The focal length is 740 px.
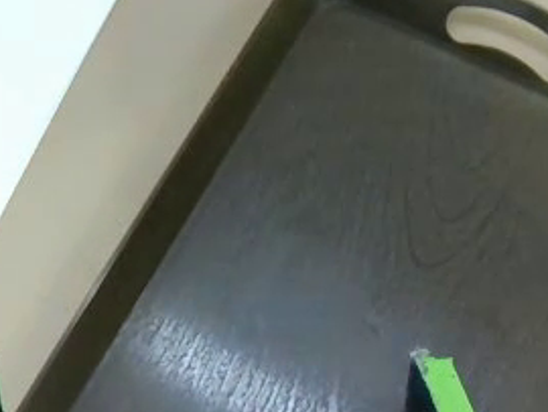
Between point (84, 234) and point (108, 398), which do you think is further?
point (84, 234)

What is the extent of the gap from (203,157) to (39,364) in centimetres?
16.1

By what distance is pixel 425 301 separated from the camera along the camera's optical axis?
406mm

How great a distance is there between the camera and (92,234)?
443 millimetres

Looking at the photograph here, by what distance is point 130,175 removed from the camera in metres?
0.45

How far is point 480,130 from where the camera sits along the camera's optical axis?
43.2cm

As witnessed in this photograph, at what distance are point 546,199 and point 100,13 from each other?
1.056 ft

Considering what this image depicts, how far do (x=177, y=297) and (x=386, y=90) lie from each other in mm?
179

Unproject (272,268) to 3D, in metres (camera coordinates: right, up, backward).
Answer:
(0.000, -0.036, -0.420)

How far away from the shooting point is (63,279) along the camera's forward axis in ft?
1.43

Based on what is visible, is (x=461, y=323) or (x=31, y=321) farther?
(x=31, y=321)

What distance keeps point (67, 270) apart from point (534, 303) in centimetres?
27.9

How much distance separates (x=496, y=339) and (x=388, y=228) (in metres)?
0.09

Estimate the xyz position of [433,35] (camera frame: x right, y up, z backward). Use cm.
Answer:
(10.3, 10.7, -45.1)

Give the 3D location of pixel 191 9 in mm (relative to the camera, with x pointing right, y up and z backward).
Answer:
(-55, 134, -483)

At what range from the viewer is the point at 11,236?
1.469 ft

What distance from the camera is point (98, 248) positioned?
440mm

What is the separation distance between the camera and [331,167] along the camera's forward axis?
1.426 feet

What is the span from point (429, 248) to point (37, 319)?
239 millimetres

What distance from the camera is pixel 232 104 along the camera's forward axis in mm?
436

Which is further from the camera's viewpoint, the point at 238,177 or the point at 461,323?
the point at 238,177
